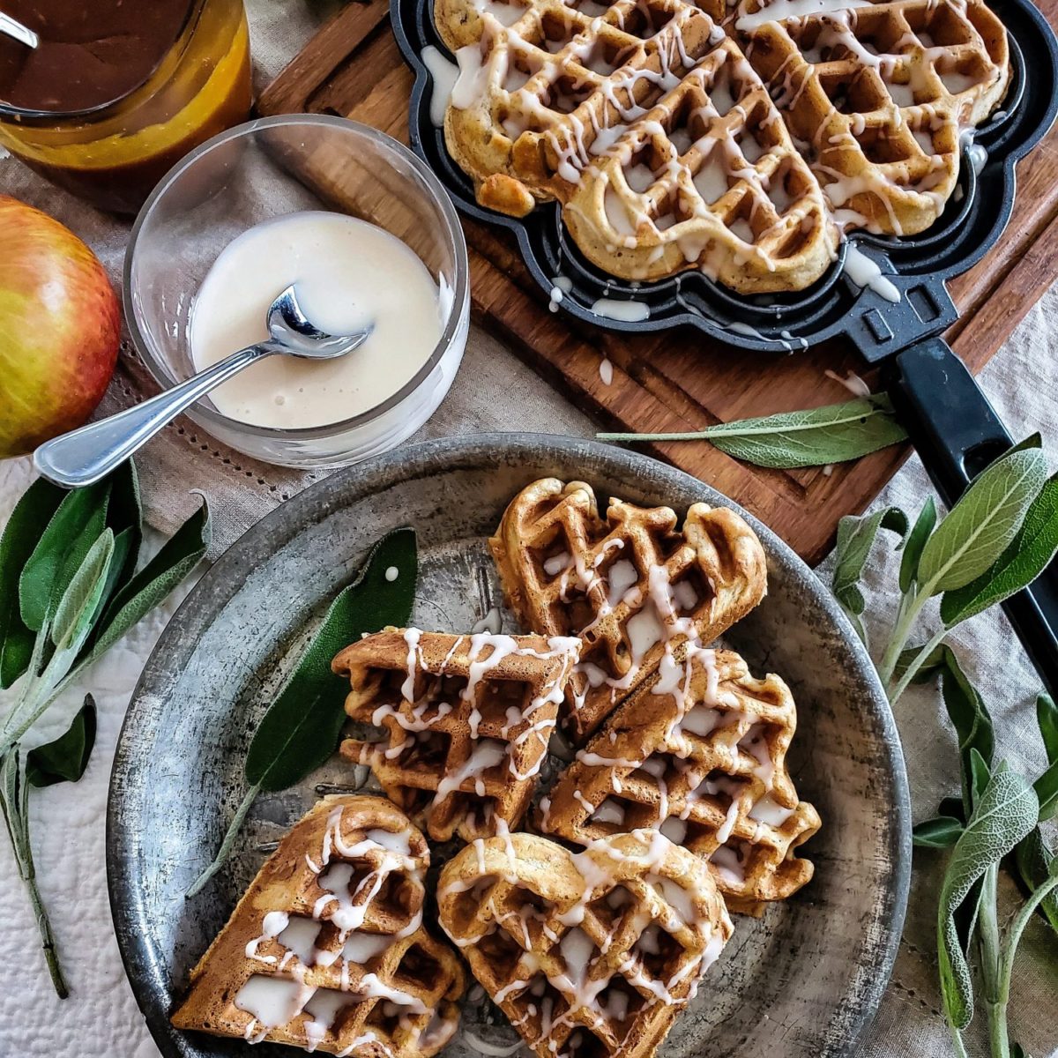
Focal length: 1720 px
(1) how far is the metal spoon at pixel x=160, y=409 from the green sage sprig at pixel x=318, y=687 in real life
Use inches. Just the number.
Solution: 3.8
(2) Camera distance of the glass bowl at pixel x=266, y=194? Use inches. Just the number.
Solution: 22.7
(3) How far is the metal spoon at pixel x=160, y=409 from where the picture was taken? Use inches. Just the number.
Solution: 20.2
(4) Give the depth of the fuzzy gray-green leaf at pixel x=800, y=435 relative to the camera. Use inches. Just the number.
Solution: 21.4
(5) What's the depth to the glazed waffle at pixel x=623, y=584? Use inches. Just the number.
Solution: 19.9
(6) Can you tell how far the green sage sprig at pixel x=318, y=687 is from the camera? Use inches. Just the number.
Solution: 20.6
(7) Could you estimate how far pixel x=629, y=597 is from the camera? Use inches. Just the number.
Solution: 19.7
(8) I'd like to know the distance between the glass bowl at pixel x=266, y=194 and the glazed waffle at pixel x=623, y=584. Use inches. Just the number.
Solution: 7.3
